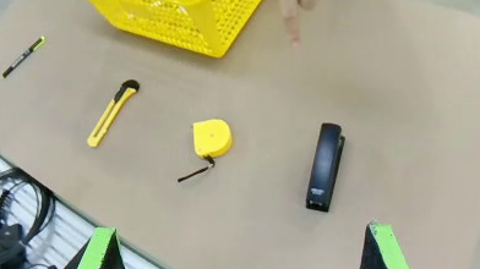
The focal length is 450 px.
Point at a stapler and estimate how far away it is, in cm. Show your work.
Location: (326, 166)
Endpoints: (316, 209), (335, 123)
Size in the image = √((335 - 316)² + (209 - 123)²) = 88 px
Real size ≈ 12.0 cm
Distance = focal length · real size / size in the image = 450 · 12.0 / 88 = 61.4 cm
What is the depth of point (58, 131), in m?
0.793
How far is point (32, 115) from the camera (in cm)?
83.4
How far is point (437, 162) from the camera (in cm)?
58.9
